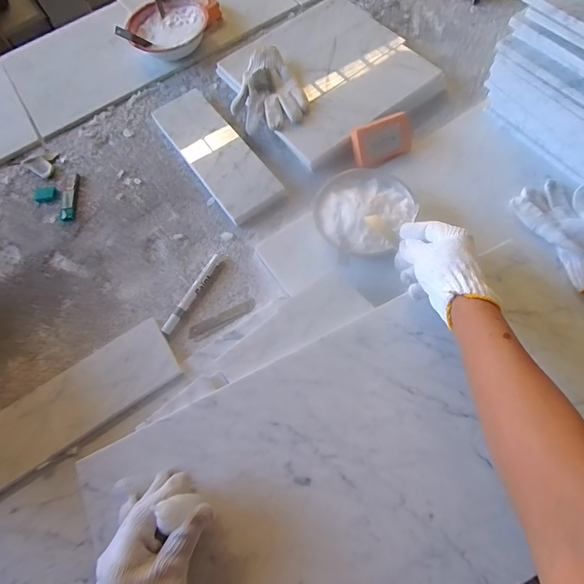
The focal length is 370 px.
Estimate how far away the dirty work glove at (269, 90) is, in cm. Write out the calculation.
Edges: (254, 50), (299, 123)
Actual size across the view ≈ 15.6 cm
Apparent size = √((299 - 254)² + (123 - 50)²) = 86 px
Distance from the camera = focal length × actual size / apparent size = 370 × 15.6 / 86 = 67.1 cm
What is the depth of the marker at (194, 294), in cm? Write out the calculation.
Edges: (220, 254), (163, 334)
Actual size across the view ≈ 15.1 cm
Apparent size = √((220 - 163)² + (334 - 254)²) = 98 px
Distance from the camera = focal length × actual size / apparent size = 370 × 15.1 / 98 = 57.0 cm
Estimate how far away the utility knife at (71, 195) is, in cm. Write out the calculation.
Edges: (76, 173), (69, 221)
Actual size across the view ≈ 8.7 cm
Apparent size = √((76 - 69)² + (221 - 173)²) = 49 px
Distance from the camera = focal length × actual size / apparent size = 370 × 8.7 / 49 = 65.7 cm
